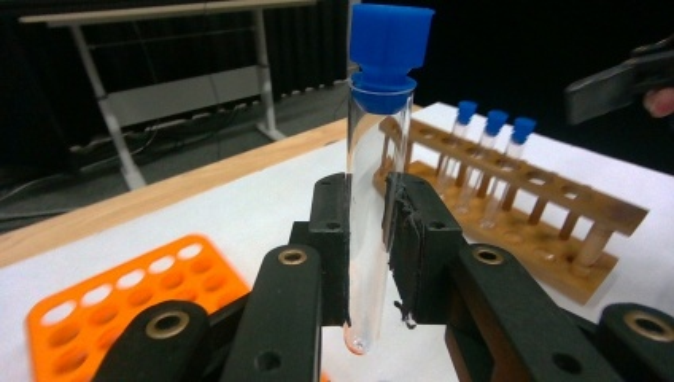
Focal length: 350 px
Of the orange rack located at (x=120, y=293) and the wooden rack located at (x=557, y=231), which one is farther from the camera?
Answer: the wooden rack
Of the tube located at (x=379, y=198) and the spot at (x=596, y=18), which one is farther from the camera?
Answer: the spot at (x=596, y=18)
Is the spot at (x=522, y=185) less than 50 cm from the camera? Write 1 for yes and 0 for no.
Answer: 1
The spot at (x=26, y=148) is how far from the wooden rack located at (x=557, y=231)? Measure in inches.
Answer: approx. 72.9 in
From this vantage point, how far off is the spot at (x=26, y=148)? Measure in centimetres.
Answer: approx. 140.9 cm
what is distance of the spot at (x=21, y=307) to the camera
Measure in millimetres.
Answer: approx. 288 mm
